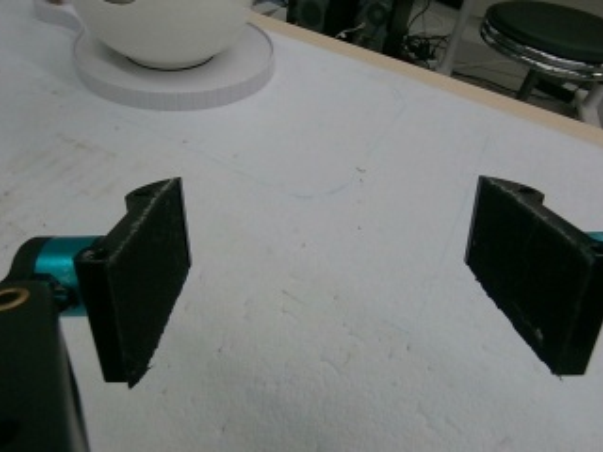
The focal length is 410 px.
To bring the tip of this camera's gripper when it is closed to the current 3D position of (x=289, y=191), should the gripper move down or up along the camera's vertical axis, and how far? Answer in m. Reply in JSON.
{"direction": "up", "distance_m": 0.028}

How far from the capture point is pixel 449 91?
0.37 m

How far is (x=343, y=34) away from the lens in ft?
5.10

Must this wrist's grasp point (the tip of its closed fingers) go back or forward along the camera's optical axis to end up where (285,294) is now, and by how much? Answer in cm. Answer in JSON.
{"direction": "forward", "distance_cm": 9.3}

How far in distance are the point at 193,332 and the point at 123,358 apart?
0.11m

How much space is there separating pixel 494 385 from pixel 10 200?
0.883 ft

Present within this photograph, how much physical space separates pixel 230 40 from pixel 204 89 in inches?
1.77

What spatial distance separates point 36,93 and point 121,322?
0.30 meters

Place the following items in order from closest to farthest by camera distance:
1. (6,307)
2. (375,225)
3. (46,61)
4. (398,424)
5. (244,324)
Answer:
(6,307) < (398,424) < (244,324) < (375,225) < (46,61)

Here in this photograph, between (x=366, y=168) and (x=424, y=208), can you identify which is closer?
(x=424, y=208)

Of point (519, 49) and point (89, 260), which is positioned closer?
point (89, 260)

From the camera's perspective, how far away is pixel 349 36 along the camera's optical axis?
1591 mm

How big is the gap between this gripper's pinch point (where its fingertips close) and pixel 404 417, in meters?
0.10

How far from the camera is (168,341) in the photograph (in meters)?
0.18

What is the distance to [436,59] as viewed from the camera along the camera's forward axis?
185.0cm

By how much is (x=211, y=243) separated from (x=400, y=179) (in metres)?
0.13

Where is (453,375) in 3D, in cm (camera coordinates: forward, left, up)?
(18.5, -6.8, -6.8)

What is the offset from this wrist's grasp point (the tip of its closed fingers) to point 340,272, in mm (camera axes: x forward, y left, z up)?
(106, -13, -18)

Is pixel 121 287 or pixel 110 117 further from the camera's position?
pixel 110 117

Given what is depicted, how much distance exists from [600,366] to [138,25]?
1.076 feet

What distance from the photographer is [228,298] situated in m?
0.20

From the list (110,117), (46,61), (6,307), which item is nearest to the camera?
(6,307)

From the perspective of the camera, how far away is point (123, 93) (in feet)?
0.98

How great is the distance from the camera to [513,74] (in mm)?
1875

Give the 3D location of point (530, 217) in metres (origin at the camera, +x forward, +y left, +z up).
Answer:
(0.090, -0.050, 0.002)

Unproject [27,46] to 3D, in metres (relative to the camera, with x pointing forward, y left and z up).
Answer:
(0.350, 0.238, 0.157)

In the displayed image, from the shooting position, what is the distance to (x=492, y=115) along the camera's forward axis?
0.35 meters
